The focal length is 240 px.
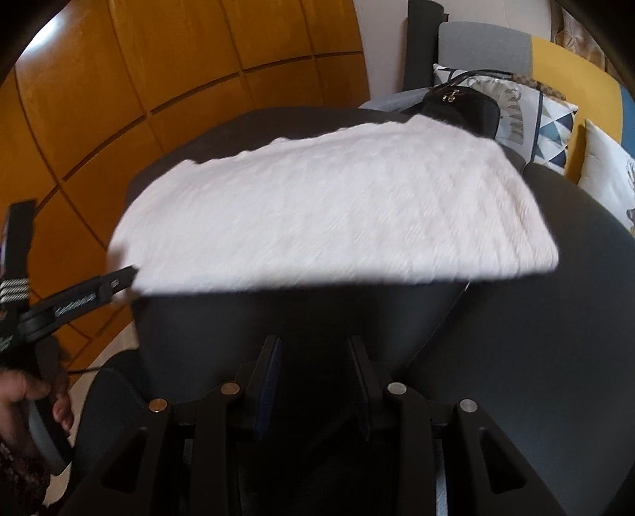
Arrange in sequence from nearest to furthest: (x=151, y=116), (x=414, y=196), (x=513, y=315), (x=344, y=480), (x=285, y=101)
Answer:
1. (x=344, y=480)
2. (x=513, y=315)
3. (x=414, y=196)
4. (x=151, y=116)
5. (x=285, y=101)

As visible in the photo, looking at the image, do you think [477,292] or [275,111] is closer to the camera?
[477,292]

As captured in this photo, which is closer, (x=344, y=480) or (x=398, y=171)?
(x=344, y=480)

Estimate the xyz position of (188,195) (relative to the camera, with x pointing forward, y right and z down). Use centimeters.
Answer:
(22.7, -13.2, -8.8)

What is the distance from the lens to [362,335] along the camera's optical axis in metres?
0.141

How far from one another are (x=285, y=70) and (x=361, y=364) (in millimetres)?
1131

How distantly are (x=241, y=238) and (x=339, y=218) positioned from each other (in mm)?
73

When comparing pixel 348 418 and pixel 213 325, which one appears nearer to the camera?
pixel 348 418

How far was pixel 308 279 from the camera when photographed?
0.506ft

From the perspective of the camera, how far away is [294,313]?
0.517 feet

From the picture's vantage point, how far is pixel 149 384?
153 mm

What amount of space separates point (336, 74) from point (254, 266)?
1269 millimetres

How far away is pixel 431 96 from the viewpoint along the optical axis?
558 mm

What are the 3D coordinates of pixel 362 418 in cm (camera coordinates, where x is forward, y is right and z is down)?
(7.1, 1.7, 4.7)

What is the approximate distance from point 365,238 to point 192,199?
0.176 metres

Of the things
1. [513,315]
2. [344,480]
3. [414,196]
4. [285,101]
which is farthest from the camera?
[285,101]

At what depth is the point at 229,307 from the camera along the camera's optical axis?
17.0 centimetres

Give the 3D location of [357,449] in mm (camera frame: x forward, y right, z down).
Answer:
(102, 23, 88)

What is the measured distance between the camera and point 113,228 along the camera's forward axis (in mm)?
651

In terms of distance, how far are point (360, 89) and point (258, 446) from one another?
59.91 inches

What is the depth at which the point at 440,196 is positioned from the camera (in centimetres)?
15.4

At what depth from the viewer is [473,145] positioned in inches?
7.22

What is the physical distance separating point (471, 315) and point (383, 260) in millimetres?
70
